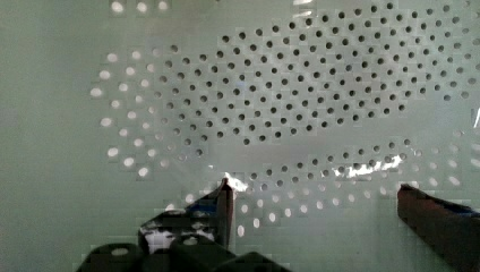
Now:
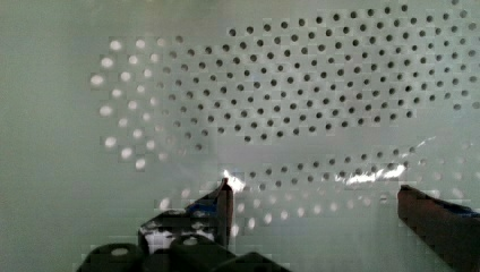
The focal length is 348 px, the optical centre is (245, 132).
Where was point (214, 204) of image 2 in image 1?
on the gripper
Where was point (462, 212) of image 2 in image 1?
on the gripper
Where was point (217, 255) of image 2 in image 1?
on the gripper
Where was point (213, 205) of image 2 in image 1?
on the gripper
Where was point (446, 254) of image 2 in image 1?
on the gripper
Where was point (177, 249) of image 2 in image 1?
on the gripper
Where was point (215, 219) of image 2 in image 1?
on the gripper
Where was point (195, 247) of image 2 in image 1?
on the gripper
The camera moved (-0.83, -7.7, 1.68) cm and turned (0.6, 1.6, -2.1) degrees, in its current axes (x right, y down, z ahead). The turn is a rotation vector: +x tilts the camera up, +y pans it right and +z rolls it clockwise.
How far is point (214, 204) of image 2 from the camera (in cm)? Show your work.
In image 1: it moves with the camera, so can't triangulate
Depth by eye ~ 13.2 cm
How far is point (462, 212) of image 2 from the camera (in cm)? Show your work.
In image 1: it moves with the camera, so can't triangulate
Depth by eye ~ 12.9 cm
